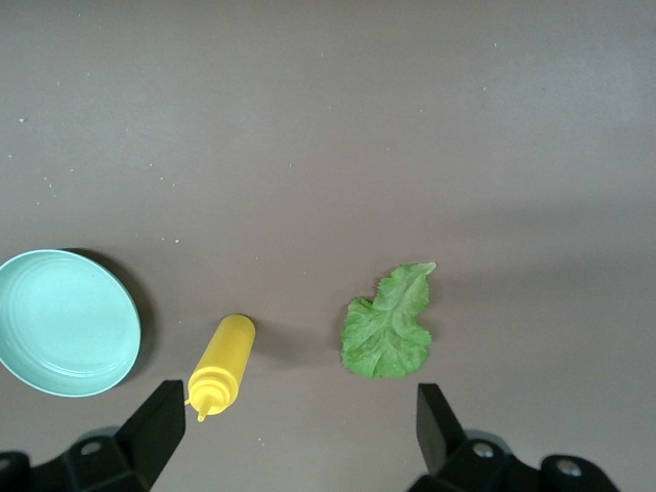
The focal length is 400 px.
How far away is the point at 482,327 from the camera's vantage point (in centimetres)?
50.2

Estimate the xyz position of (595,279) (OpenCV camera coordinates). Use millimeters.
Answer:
(324, 39, 482)

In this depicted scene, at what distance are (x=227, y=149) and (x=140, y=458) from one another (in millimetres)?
394

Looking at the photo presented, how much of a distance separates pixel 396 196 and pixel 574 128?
21.3 centimetres

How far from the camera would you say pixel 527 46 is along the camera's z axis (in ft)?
1.401

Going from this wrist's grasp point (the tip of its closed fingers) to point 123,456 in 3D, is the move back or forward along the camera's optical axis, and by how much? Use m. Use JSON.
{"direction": "back", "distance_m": 0.055}

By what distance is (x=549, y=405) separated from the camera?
1.714ft

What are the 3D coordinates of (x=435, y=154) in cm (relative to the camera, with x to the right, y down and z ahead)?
(12.0, -10.7, 45.6)

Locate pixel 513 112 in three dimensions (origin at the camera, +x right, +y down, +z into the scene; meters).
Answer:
(0.205, -0.152, 0.442)

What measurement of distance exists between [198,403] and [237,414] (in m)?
0.203

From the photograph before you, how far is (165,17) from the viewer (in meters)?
0.433

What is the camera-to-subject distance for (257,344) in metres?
0.517

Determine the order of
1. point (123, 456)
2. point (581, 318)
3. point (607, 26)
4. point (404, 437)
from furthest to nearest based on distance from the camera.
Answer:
point (404, 437)
point (581, 318)
point (607, 26)
point (123, 456)

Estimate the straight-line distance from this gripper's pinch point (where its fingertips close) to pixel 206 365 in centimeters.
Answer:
24.5

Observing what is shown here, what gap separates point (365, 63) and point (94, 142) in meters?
0.329

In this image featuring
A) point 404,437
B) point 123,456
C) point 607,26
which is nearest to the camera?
point 123,456

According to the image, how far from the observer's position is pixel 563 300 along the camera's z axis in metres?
0.490

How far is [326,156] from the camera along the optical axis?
18.12 inches

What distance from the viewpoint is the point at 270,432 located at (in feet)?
1.794

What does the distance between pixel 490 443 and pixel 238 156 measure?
1.375ft

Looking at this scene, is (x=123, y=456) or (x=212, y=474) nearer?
(x=123, y=456)

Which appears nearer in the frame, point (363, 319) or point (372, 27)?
point (372, 27)

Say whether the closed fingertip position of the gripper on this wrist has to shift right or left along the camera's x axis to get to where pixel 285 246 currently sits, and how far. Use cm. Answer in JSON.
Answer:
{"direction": "left", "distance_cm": 4.4}

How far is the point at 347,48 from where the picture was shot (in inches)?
17.07

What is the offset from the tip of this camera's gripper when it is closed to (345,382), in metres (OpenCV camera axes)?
(0.031, 0.120, 0.362)

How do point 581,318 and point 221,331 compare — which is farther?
point 581,318

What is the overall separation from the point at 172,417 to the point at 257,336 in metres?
0.381
